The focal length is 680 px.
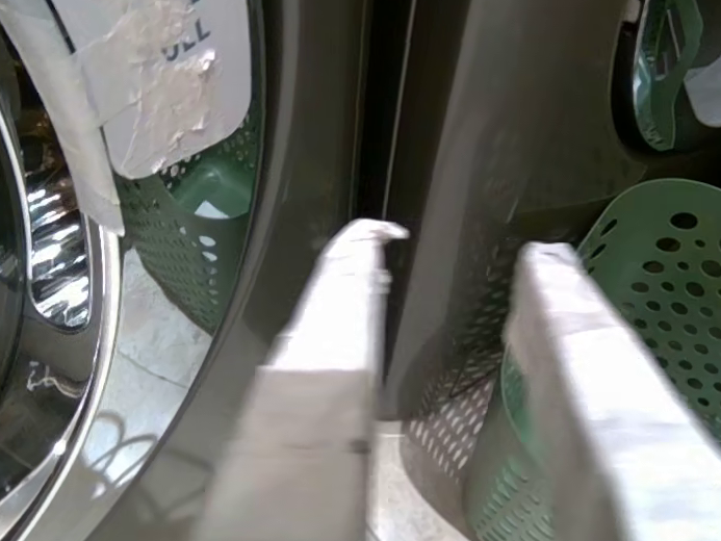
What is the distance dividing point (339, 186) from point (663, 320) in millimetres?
409

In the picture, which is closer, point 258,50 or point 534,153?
point 258,50

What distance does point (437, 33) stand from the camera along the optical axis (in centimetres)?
27.5

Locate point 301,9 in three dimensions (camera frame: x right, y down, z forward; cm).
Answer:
(-1.7, -7.4, 19.7)

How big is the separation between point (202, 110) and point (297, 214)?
83 millimetres

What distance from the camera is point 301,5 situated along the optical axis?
196mm

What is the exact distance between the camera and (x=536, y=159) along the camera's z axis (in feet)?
1.213

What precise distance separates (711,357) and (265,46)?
1.701 feet

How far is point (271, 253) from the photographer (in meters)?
0.264

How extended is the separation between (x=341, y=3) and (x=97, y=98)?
91 mm

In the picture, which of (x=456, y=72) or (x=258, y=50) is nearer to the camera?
(x=258, y=50)

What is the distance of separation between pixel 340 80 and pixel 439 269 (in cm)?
21.3

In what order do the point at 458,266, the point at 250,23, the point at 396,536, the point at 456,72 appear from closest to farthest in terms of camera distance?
the point at 250,23 < the point at 456,72 < the point at 458,266 < the point at 396,536

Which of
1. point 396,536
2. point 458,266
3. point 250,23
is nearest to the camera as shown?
point 250,23

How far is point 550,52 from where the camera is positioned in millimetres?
295

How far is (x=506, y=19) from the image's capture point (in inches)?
10.63

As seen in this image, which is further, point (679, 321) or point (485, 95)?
point (679, 321)

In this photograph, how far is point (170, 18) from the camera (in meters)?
0.159

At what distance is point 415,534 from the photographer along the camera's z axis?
61.5cm

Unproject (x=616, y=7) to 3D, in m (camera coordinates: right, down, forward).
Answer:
(0.108, -0.111, 0.285)

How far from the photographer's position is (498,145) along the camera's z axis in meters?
0.339

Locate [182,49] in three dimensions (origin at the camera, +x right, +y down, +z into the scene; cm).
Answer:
(-4.3, -5.3, 16.7)

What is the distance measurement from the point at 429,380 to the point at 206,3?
457 millimetres
